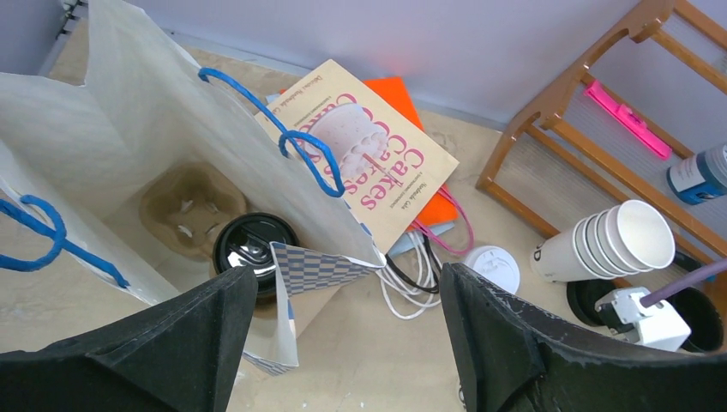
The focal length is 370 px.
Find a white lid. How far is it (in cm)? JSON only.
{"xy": [488, 259], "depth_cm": 53.7}
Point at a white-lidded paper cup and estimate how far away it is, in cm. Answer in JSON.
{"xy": [639, 231], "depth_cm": 44.6}
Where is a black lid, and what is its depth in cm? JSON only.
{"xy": [255, 229], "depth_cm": 38.4}
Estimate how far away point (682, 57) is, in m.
0.400
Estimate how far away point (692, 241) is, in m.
0.651
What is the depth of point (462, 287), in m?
0.127
